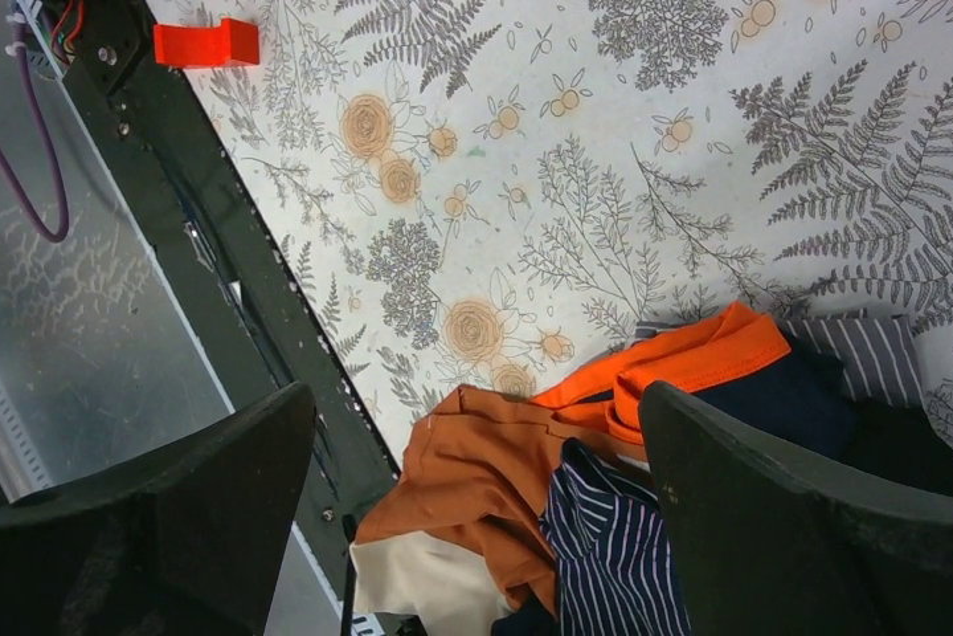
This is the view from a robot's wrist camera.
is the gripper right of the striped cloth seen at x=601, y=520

no

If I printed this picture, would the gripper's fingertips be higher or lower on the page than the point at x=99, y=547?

higher

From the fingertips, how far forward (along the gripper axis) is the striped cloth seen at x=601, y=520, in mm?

18 millimetres

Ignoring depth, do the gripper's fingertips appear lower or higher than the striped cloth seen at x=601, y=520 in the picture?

higher

